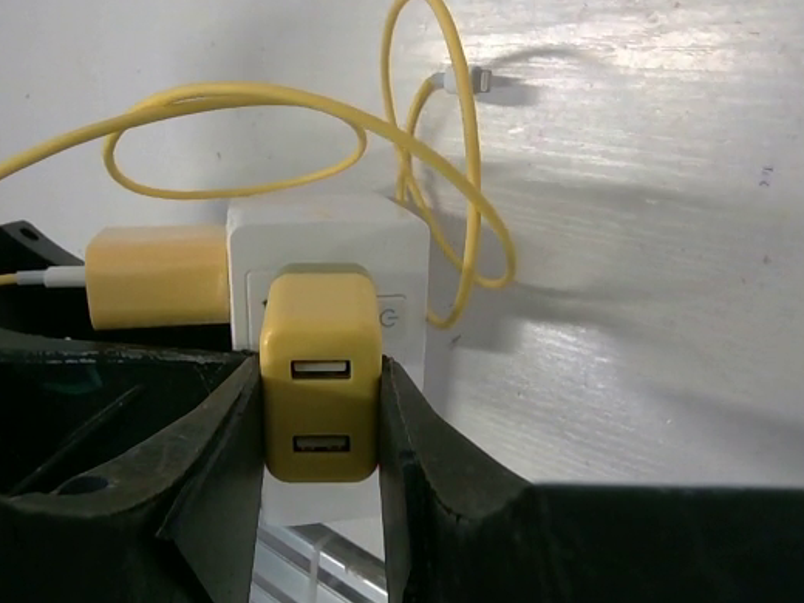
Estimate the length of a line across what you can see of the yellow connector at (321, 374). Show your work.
True size ~ 2.5 cm
Edge pixels: (262, 374), (379, 374)
Size in the image = 379 - 262 = 117 px
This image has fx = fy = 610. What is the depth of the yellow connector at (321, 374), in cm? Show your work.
Distance = focal length * true size / size in the image = 610 * 2.5 / 117 = 13.0 cm
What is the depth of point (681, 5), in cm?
16.1
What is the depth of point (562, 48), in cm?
18.2
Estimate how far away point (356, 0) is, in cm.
22.7
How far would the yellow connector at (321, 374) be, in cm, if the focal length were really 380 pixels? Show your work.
Distance = focal length * true size / size in the image = 380 * 2.5 / 117 = 8.1 cm
